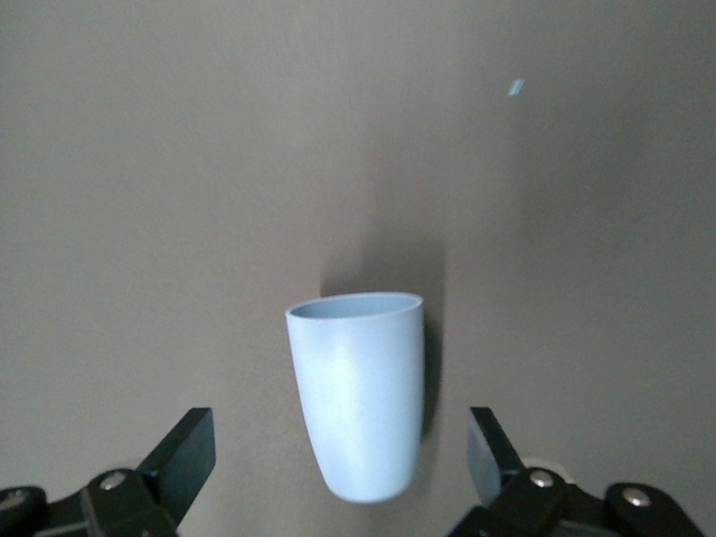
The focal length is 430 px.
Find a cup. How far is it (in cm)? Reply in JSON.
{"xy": [356, 344], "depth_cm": 21.2}
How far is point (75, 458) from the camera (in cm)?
30.1
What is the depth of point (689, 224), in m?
0.265
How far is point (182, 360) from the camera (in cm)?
29.5
